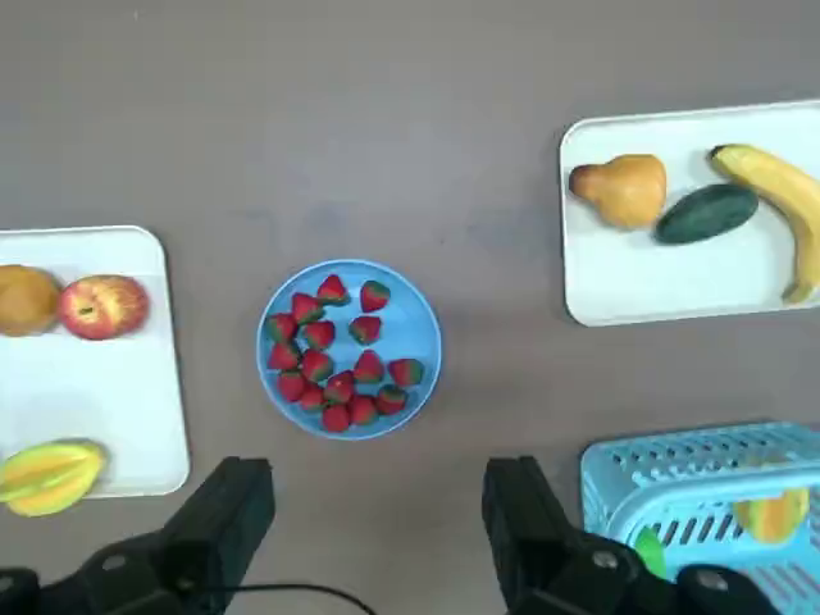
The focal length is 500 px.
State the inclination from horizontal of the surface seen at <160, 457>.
0 deg
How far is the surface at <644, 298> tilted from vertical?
90 deg
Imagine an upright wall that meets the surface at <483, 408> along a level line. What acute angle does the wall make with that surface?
90 deg
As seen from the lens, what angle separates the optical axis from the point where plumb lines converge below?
8 deg
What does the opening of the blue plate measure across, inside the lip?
18.9 centimeters
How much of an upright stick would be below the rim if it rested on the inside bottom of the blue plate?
2.3 centimeters
